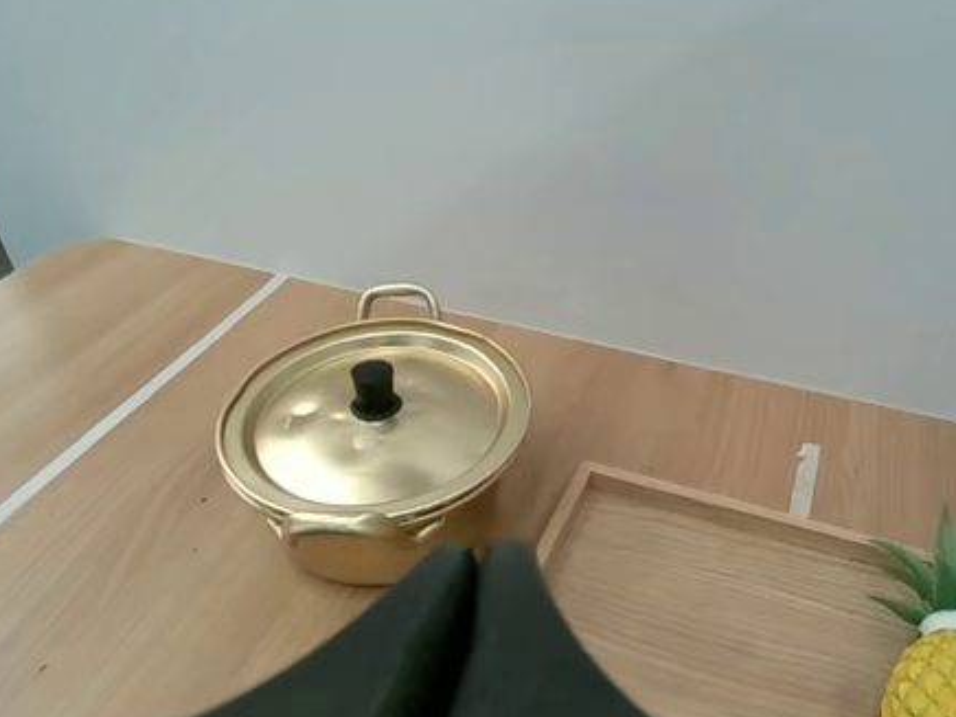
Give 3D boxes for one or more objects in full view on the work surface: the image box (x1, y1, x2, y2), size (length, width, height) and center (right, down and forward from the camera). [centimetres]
gold pot with lid: [217, 283, 531, 585], [33.1, 16.4, 10.1], [-4.2, 1.1, 54.6] cm

